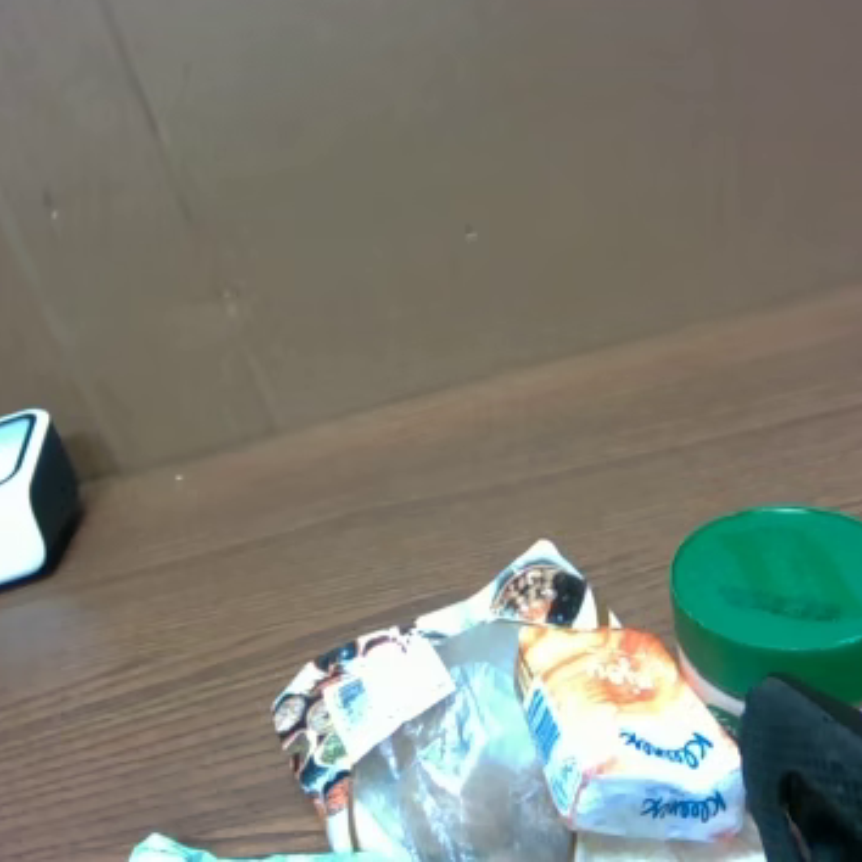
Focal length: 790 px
For the white barcode sticker at (398, 680), is its width over 10 centimetres?
No.
distance from the green-lidded jar at (792, 580) to the white barcode sticker at (398, 680)? A rough figure will do. Tell me briefly.
Around 15 centimetres, point to point.
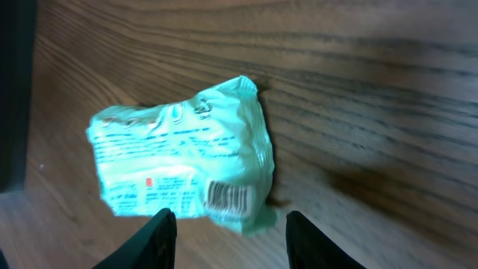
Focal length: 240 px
distance from the green packet at (183, 152) to the white barcode sticker at (228, 197)? A rough figure will do. Tell me briefly.
Around 3 centimetres, point to point.
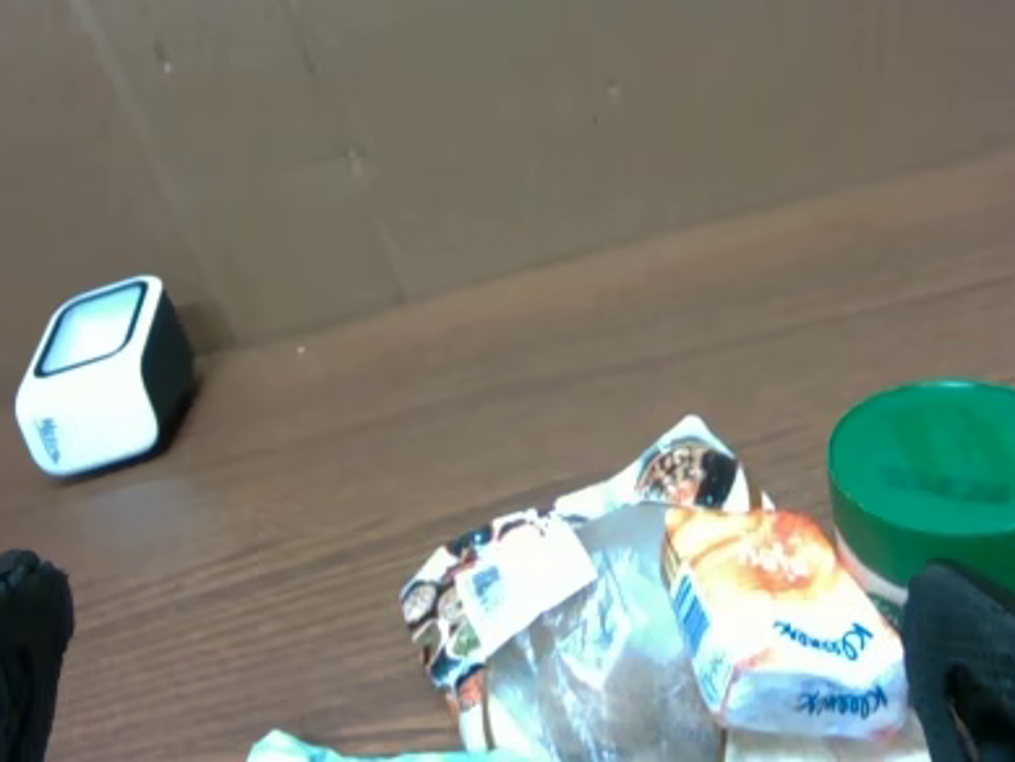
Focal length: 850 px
distance from the white barcode scanner at (105, 392) to the green-lidded jar at (958, 460)? A rough figure will do. Tell me briefly.
Around 49 centimetres, point to point.
